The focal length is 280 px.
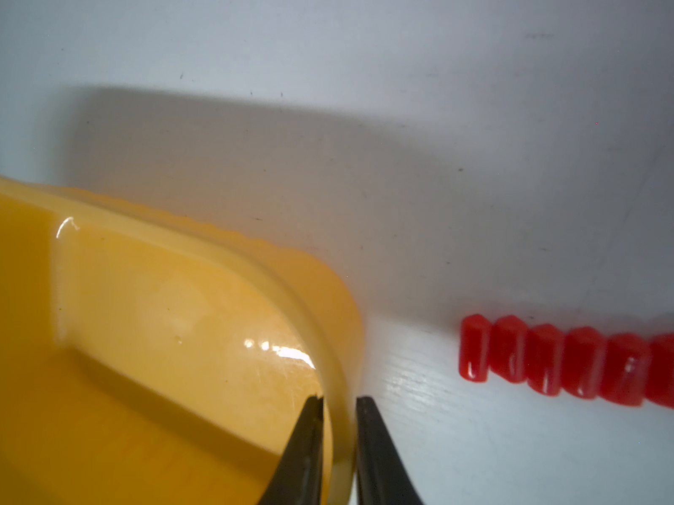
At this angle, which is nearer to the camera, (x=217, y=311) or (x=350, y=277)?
(x=350, y=277)

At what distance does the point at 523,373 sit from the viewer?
0.363 ft

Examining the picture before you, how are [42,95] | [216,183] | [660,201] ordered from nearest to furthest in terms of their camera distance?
[660,201], [216,183], [42,95]

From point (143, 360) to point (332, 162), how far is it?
17.1 cm

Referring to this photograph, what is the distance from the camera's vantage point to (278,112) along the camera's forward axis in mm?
132

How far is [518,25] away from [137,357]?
255 mm

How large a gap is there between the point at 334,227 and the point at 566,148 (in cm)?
9.1

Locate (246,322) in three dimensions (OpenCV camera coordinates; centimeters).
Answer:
(-4.9, 3.5, 15.3)

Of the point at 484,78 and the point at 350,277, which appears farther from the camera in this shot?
the point at 350,277

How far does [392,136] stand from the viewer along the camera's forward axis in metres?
0.119

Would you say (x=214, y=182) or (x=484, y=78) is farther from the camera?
(x=214, y=182)

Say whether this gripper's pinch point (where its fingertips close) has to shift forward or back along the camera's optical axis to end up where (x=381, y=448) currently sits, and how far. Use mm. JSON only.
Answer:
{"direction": "back", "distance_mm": 25}

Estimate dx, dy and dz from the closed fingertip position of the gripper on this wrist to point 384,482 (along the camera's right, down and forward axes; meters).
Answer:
(0.011, -0.005, -0.035)

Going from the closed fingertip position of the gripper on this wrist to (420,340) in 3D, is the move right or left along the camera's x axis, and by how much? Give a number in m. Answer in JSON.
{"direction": "right", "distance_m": 0.039}

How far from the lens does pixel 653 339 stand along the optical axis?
0.337 ft

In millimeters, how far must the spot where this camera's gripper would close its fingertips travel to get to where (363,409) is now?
15

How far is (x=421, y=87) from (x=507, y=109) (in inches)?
1.27

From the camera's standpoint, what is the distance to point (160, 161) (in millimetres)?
158

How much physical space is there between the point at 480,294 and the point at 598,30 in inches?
3.64

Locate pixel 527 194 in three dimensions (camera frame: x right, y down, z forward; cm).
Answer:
(7.2, -2.0, 10.8)

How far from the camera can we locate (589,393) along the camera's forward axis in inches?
4.08

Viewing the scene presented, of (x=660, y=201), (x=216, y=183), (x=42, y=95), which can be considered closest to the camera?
(x=660, y=201)

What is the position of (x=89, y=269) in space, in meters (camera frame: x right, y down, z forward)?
(-0.162, 0.010, 0.183)

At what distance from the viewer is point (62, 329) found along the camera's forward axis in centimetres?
19.7

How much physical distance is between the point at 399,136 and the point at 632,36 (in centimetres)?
7.7

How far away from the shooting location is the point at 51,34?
170 mm

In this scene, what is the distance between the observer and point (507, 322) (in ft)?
0.371
